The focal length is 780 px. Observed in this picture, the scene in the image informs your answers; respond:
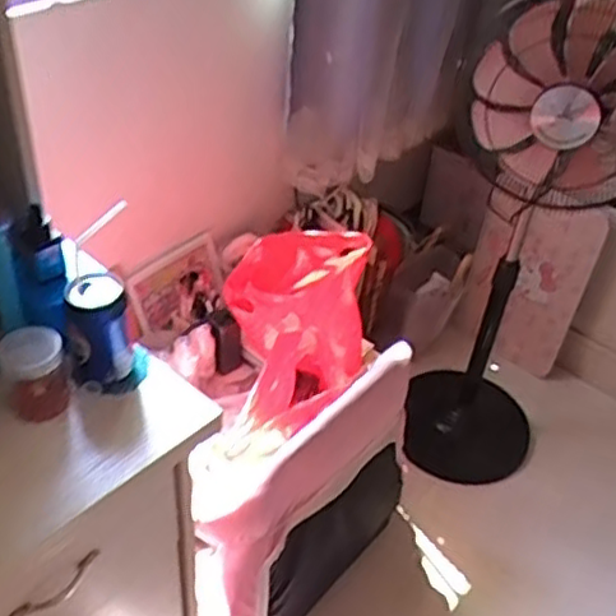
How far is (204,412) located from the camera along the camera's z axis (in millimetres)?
831

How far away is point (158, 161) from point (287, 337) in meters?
0.583

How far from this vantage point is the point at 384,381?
1.348 meters

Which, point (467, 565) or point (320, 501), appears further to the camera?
point (467, 565)

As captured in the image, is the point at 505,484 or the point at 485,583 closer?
the point at 485,583

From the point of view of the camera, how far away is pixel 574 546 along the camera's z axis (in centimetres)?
165.6

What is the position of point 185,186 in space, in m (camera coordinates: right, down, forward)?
(-0.268, -0.265, 1.722)

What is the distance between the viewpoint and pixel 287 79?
5.452 ft

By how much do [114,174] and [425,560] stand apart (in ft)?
3.371

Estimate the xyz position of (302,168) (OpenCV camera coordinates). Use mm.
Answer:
(-12, -311, 1764)

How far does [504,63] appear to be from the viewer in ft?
4.199

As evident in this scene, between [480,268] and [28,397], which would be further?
[480,268]

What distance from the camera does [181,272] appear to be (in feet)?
5.393

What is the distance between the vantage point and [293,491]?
3.907ft

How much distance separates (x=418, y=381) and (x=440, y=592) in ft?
1.539

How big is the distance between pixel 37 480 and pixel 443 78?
1.358 meters

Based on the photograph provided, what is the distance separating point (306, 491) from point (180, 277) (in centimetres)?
62.1

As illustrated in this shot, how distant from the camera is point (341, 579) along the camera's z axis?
146.0 cm

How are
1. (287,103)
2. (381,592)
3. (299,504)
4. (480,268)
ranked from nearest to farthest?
(299,504) → (381,592) → (287,103) → (480,268)

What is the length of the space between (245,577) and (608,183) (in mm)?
829

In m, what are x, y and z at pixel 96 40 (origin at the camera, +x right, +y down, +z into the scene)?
(-0.388, -0.491, 1.449)

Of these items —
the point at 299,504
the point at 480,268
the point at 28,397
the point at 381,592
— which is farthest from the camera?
the point at 480,268

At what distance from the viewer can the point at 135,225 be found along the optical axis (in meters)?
1.694
